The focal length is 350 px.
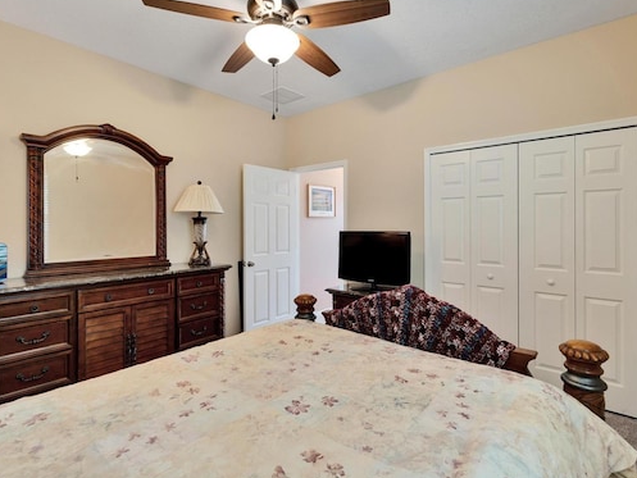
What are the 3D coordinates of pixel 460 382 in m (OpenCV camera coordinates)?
(0.50, 0.50, 1.22)

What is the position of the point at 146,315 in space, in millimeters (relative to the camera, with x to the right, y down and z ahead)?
(-1386, 622, 2910)

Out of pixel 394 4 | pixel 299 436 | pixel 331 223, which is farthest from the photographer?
pixel 331 223

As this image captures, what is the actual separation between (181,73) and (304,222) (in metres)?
2.40

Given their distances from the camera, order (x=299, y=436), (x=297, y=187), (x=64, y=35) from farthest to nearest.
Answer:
(x=297, y=187) → (x=64, y=35) → (x=299, y=436)

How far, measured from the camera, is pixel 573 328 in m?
2.58

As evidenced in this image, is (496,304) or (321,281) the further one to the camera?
(321,281)

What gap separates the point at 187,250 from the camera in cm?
367

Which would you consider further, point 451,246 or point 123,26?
point 451,246

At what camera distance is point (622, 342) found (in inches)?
94.2

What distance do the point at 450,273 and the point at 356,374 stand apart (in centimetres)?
221

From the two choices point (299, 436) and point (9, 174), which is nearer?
point (299, 436)

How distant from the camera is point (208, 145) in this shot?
3817 mm

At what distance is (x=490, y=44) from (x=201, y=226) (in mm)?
3067

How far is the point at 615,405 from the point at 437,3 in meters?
3.06

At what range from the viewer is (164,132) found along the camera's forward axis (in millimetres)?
3471

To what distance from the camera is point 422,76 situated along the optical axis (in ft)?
11.0

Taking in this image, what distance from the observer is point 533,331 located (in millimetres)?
2753

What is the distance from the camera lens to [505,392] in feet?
3.69

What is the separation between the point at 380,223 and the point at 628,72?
7.55ft

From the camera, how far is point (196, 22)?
2.51 metres

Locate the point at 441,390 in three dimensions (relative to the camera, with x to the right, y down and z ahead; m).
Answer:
(0.42, 0.51, 1.16)

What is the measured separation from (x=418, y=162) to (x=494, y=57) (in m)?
1.08
